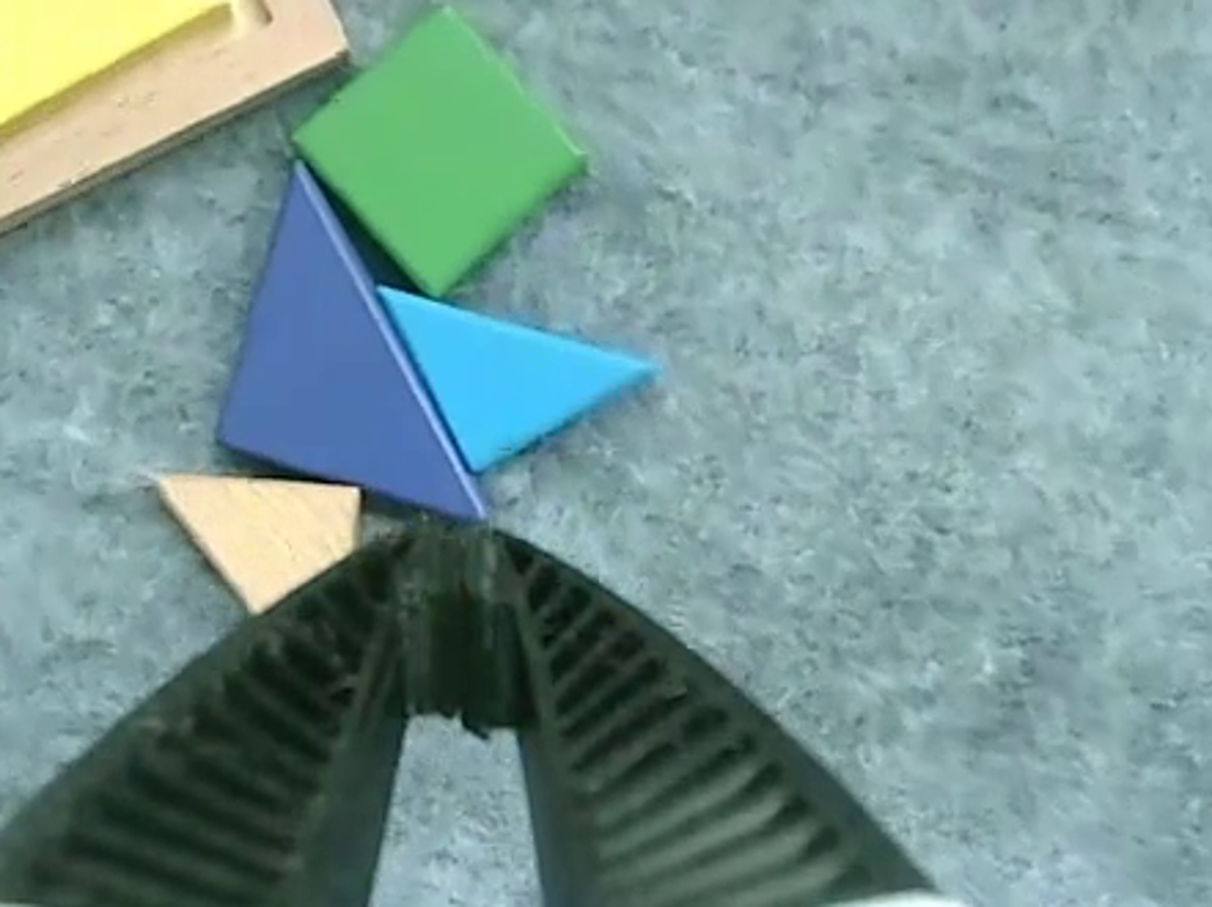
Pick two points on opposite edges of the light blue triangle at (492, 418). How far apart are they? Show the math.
Real span ≈ 2.4 cm
Edge pixels: (478, 470), (518, 324)
Span in pixels = sqrt((518 - 478)^2 + (470 - 324)^2) = 151 px
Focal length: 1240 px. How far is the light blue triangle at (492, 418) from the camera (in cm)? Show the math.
Distance from the camera = focal length * real span / span in pixels = 1240 * 2.4 / 151 = 19.7 cm
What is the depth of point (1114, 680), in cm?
21.1
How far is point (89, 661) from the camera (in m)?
0.203
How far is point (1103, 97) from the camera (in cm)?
21.5
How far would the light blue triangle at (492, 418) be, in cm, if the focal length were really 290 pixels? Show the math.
Distance from the camera = focal length * real span / span in pixels = 290 * 2.4 / 151 = 4.6 cm
